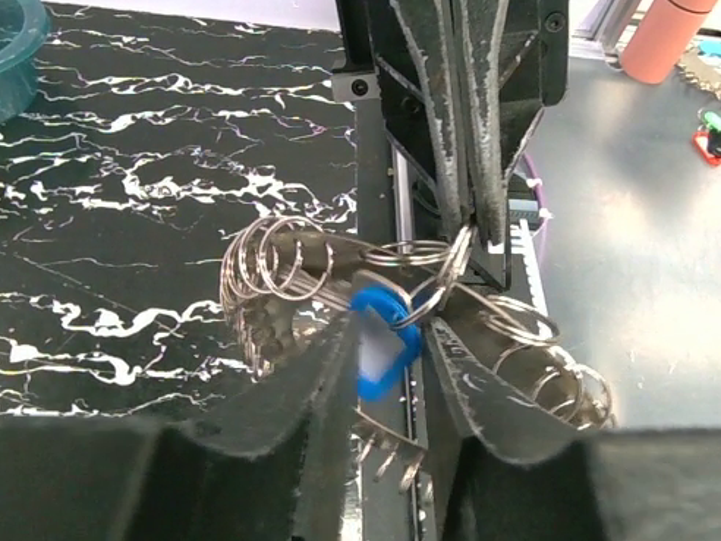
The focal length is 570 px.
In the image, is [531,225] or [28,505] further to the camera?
[531,225]

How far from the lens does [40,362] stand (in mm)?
439

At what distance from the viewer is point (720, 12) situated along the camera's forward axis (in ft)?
2.486

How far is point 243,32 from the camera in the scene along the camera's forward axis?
66.5 cm

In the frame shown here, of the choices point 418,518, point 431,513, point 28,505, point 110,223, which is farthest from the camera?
point 110,223

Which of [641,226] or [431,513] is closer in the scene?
[431,513]

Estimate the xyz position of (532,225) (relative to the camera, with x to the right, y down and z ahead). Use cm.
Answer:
(17.3, -4.6, 56.4)

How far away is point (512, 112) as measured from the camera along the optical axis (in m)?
0.174

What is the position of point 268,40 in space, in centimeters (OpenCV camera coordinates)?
(-10.6, -26.8, 66.4)

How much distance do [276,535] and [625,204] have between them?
0.618 metres

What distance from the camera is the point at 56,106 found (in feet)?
1.876

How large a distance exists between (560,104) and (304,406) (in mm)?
666

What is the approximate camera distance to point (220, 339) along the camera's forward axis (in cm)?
46.5

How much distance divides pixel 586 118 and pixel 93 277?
1.817 feet

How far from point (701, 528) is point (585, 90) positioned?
74.5cm

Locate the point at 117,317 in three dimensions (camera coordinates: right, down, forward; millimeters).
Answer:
(-192, 37, 465)

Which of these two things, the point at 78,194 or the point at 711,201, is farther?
the point at 711,201

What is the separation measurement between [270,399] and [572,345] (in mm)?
457

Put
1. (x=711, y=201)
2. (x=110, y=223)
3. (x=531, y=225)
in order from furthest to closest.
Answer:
(x=711, y=201) → (x=531, y=225) → (x=110, y=223)

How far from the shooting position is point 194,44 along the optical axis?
0.643m

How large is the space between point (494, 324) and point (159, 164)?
18.85 inches

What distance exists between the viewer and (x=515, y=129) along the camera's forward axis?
0.169 meters

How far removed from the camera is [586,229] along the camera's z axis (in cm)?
57.0
